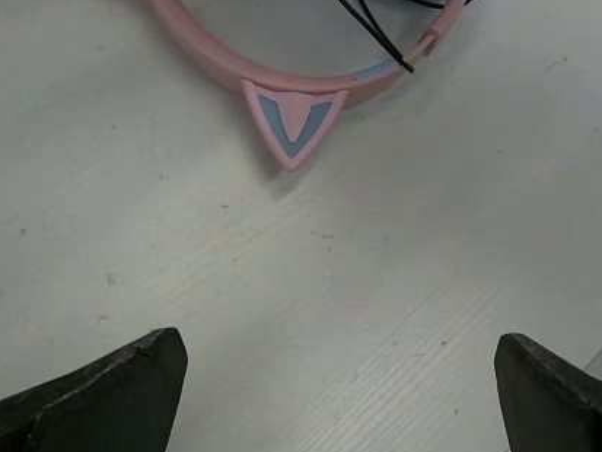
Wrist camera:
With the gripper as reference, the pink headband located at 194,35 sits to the left.
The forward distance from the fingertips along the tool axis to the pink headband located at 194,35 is 194 mm.
